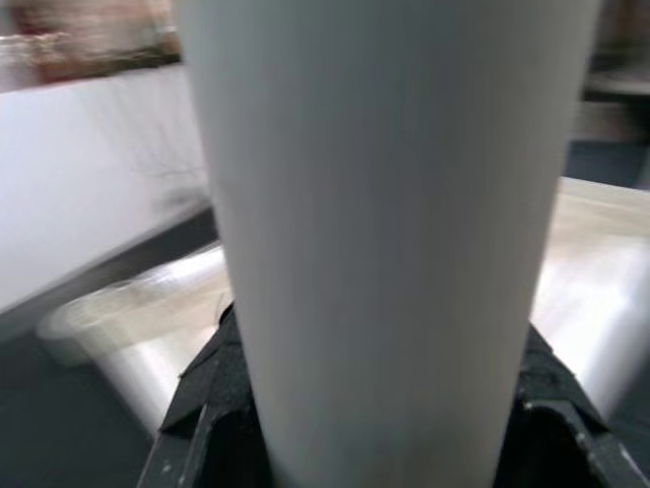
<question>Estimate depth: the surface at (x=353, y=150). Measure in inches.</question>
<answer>1.8</answer>
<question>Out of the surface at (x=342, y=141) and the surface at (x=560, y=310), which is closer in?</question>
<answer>surface at (x=342, y=141)</answer>
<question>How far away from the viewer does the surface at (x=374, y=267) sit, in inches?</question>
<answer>2.0</answer>
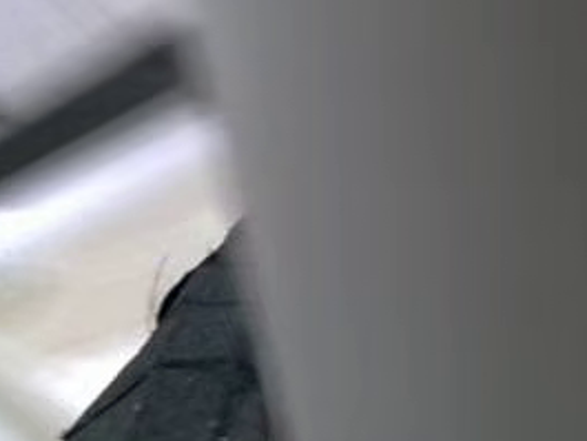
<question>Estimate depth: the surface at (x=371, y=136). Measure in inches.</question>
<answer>2.0</answer>
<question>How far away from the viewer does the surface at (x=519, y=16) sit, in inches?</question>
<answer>1.7</answer>
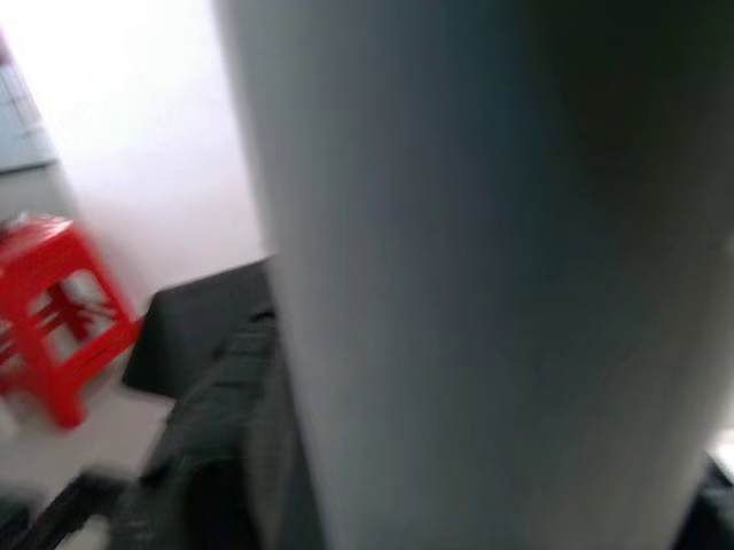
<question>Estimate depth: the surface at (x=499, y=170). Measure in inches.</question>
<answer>1.6</answer>
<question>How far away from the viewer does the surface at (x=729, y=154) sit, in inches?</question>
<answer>1.7</answer>
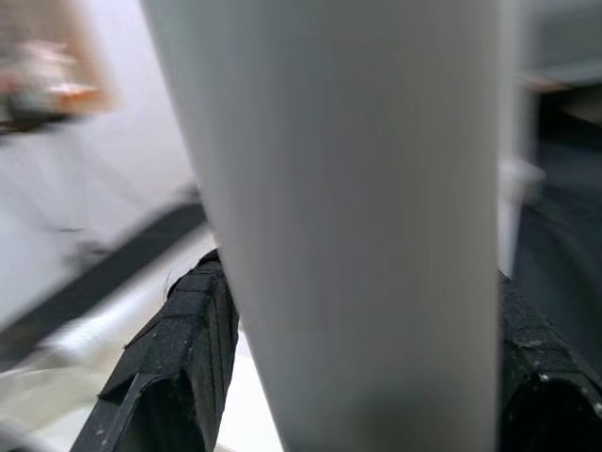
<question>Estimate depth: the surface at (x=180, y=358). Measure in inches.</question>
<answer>2.4</answer>
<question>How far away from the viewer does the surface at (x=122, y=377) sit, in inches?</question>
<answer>2.4</answer>
